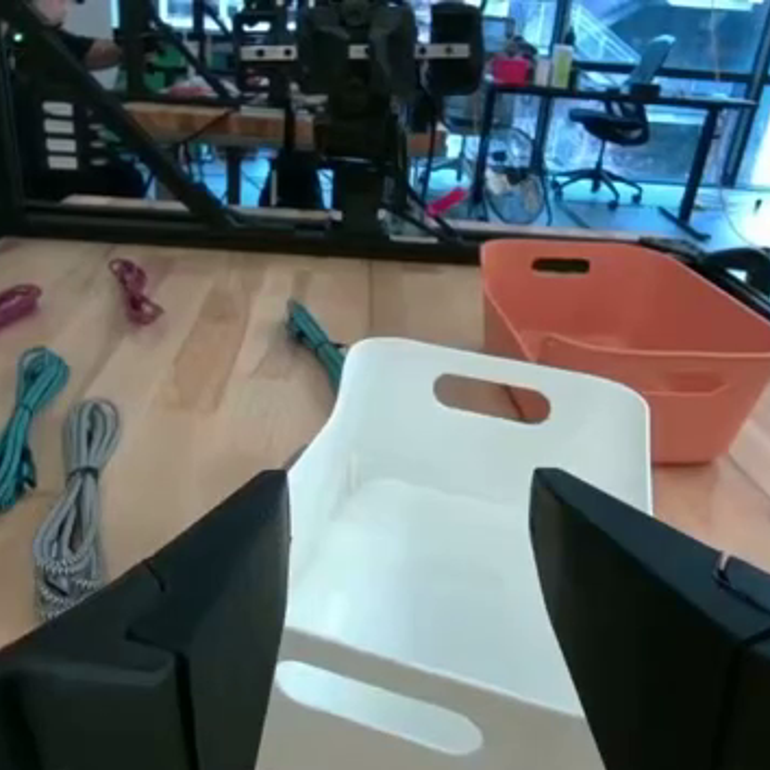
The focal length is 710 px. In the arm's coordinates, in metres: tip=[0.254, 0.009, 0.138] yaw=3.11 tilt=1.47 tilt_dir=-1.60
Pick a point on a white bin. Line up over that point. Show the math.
White bin: at (423, 694)
Where the gripper would land: below the picture
Offset right in the picture ≈ 0.008 m
Offset up in the picture ≈ 0.039 m
Picture right, in the arm's axes = (cos(yaw), sin(yaw)) = (cos(3.11), sin(3.11)) = (-1.000, 0.032)
Picture up, in the arm's axes = (-sin(yaw), cos(yaw)) = (-0.032, -1.000)
Move = offset right × picture right + offset up × picture up = 0.008 × (-1.000, 0.032) + 0.039 × (-0.032, -1.000) = (-0.009, -0.039) m
Target = tip + move = (0.254, 0.009) + (-0.009, -0.039) = (0.245, -0.030) m
Distance to move = √((-0.009)² + (-0.039)²) = 0.040 m
Already lined up (within 0.02 m)? 0.040 ≥ 0.02, so no
